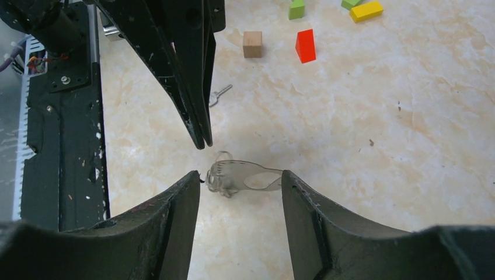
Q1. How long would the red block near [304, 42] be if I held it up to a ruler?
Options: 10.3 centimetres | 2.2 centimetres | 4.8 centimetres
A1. 4.8 centimetres

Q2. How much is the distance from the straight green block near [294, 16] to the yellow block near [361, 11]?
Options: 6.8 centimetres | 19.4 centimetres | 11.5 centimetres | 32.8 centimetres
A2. 11.5 centimetres

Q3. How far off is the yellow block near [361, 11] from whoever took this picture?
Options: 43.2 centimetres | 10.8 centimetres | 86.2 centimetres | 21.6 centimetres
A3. 43.2 centimetres

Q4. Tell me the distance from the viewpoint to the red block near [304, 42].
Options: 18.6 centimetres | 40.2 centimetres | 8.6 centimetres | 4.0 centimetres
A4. 40.2 centimetres

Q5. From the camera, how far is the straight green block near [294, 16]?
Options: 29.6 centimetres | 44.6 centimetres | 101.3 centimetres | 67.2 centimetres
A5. 44.6 centimetres

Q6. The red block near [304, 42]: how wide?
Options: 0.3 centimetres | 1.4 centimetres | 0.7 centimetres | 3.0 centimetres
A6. 3.0 centimetres

